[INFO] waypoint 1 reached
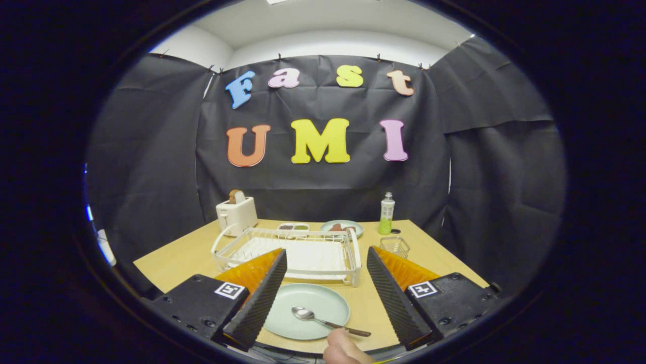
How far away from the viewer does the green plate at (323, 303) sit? roughly 0.270m
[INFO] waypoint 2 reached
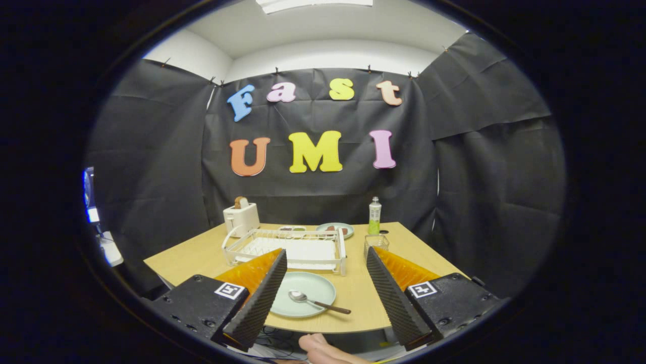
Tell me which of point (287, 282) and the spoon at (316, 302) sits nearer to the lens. the spoon at (316, 302)
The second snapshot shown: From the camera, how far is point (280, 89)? roughly 0.982m
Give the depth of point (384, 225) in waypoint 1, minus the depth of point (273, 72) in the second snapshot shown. -0.315m
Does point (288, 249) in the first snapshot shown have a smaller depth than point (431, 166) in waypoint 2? yes
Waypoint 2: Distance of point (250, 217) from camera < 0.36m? no
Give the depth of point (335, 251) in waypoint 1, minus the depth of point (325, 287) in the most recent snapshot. 0.179m
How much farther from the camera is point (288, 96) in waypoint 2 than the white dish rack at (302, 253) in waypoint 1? 0.475m
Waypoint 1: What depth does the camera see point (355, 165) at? roughly 0.915m
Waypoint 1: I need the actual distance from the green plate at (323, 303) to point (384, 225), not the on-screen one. roughly 0.477m
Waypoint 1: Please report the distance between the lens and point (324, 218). roughly 0.943m
